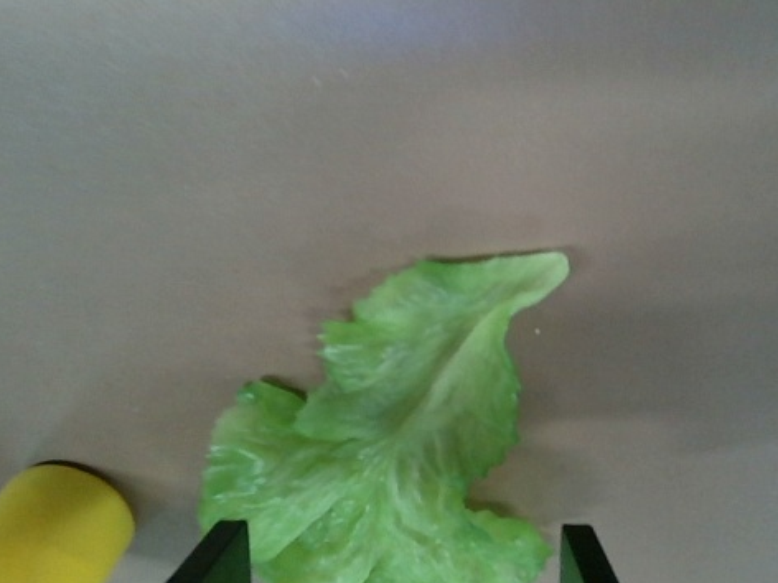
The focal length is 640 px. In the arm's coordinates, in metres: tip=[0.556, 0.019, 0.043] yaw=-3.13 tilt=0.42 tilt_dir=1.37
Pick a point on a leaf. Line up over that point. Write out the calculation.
Leaf: pixel (351, 476)
Where the gripper would land: (425, 461)
Gap right in the picture ≈ -0.025 m
Gap up in the picture ≈ -0.014 m
Picture right, in the arm's axes = (cos(yaw), sin(yaw)) = (cos(-3.13), sin(-3.13)) = (-1.000, -0.012)
Picture up, in the arm's axes = (-sin(yaw), cos(yaw)) = (0.012, -1.000)
Move = gap right × picture right + gap up × picture up = -0.025 × (-1.000, -0.012) + (-0.014) × (0.012, -1.000) = (0.025, 0.014) m
Goal = tip + move = (0.556, 0.019) + (0.025, 0.014) = (0.581, 0.033) m
Length of the move = √(0.025² + 0.014²) = 0.029 m
Lined up before the move (within 0.02 m)? 0.029 ≥ 0.02, so no
